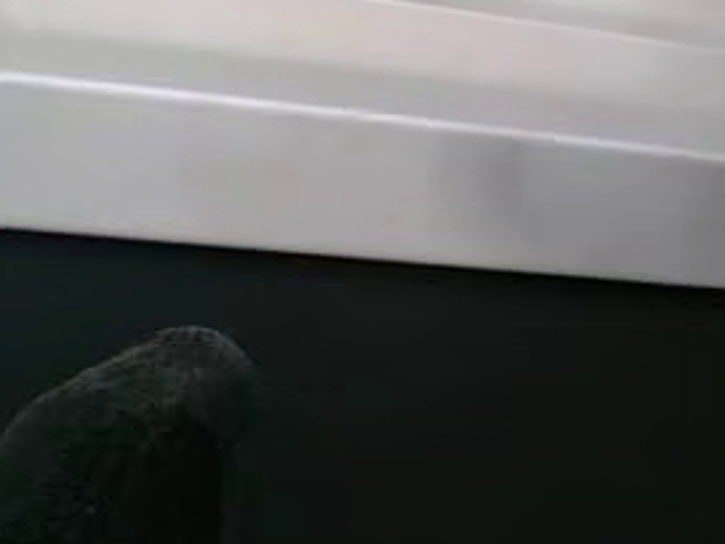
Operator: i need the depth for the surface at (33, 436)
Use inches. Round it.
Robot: 3 in from the camera.
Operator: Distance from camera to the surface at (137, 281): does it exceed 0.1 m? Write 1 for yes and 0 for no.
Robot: 1
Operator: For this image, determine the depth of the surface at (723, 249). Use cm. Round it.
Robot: The surface at (723, 249) sits about 23 cm away.
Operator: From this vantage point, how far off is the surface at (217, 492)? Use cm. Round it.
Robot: Roughly 9 cm.
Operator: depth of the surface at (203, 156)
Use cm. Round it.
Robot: The camera is 21 cm from the surface at (203, 156).
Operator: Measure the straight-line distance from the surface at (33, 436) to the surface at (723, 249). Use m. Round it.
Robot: ~0.18 m
